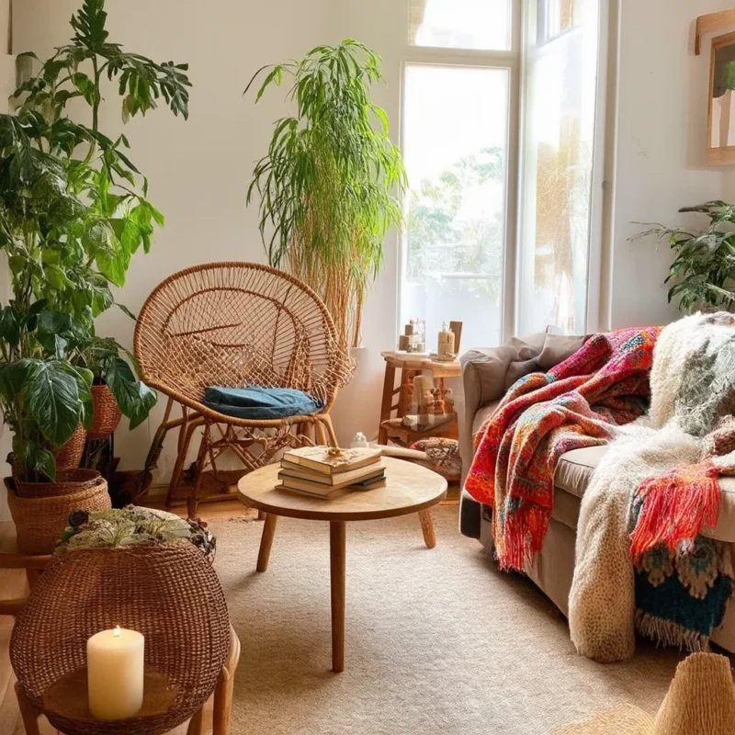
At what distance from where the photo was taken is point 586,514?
7.51ft

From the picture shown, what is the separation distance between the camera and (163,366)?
350 centimetres

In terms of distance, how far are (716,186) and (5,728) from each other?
3.27 meters

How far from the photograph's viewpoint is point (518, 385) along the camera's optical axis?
2.99 meters

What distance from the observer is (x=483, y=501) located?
2.86 metres

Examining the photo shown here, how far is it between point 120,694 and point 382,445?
267 centimetres

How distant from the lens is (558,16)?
13.1 ft

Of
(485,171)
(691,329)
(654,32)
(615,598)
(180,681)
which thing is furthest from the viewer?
(485,171)

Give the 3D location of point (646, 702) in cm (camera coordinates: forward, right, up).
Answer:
(201, 62, -75)

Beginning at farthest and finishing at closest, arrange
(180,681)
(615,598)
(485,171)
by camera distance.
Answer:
(485,171) → (615,598) → (180,681)

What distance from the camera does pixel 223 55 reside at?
3947 mm

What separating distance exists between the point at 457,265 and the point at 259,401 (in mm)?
1489

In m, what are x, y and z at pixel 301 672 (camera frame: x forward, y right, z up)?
(2.15, -0.16, -0.73)

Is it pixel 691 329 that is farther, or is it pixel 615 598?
pixel 691 329

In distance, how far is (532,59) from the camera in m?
4.20

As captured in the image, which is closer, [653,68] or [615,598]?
[615,598]

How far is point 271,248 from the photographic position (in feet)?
12.4

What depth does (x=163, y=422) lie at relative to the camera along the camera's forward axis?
12.2 ft

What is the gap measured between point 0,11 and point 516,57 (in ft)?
7.50

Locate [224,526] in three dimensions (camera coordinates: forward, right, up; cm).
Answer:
(333, -53, -59)

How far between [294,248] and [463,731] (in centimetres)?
237

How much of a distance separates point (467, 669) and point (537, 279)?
2.38 m

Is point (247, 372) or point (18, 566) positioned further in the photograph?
point (247, 372)
